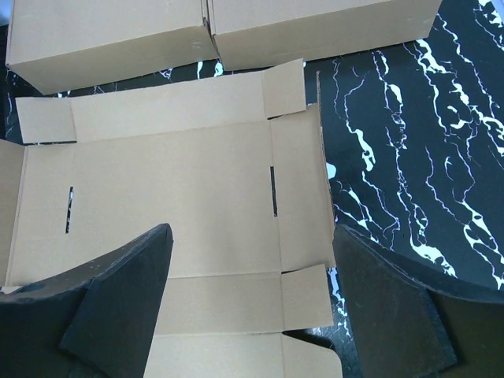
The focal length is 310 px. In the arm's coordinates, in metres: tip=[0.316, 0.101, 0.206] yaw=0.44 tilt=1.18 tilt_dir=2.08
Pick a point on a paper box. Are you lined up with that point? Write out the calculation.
Paper box: pixel (260, 33)
Where the gripper would land if it went straight down: (283, 263)
Offset right in the picture: about -0.014 m
Offset up in the picture: about 0.253 m
Picture right, in the arm's axes = (cos(yaw), sin(yaw)) = (cos(0.44), sin(0.44)) = (0.905, 0.426)
Picture up, in the arm's axes = (-sin(yaw), cos(yaw)) = (-0.426, 0.905)
Move = offset right * picture right + offset up * picture up = -0.014 * (0.905, 0.426) + 0.253 * (-0.426, 0.905) = (-0.120, 0.223) m
Goal = tip + move = (0.316, 0.101) + (-0.120, 0.223) = (0.196, 0.324) m
Distance to move = sqrt((-0.120)^2 + 0.223^2) = 0.253 m
Lined up (within 0.02 m)? 0.253 >= 0.02, so no
